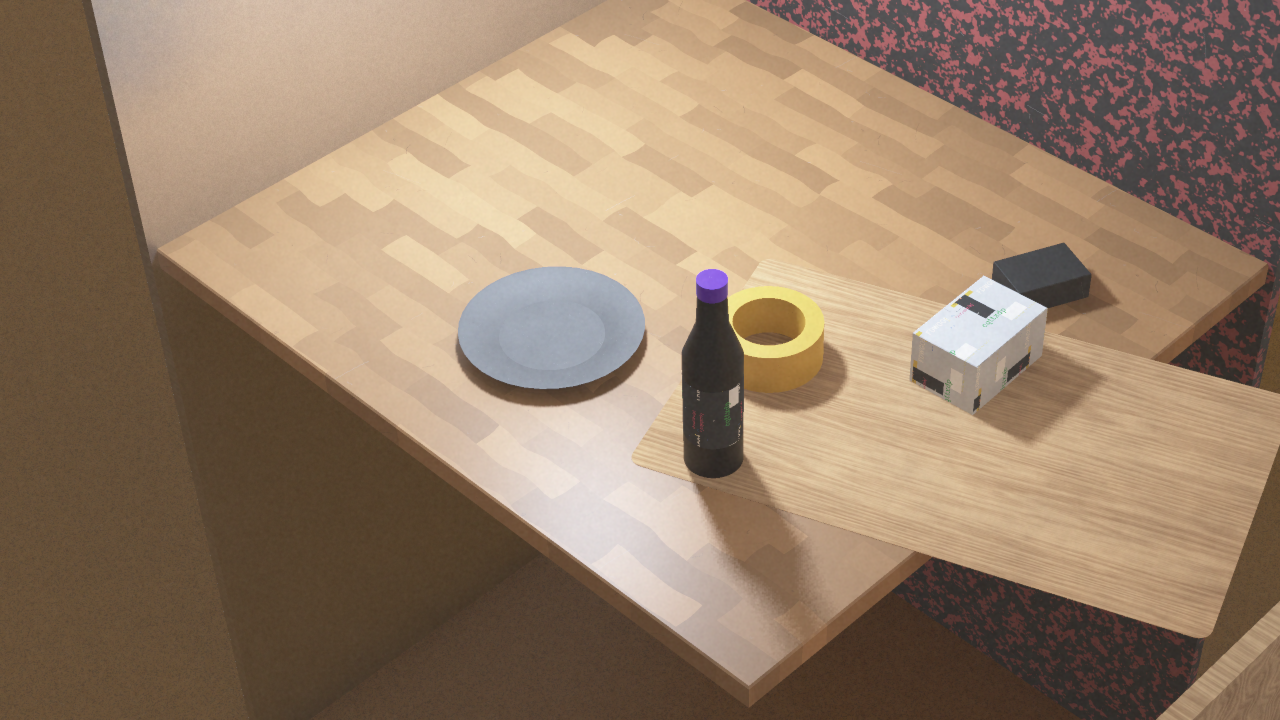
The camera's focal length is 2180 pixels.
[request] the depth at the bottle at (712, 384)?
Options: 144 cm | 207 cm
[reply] 207 cm
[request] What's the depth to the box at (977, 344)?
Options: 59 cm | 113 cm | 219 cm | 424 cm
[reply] 219 cm
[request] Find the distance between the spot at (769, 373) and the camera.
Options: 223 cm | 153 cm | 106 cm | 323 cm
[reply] 223 cm
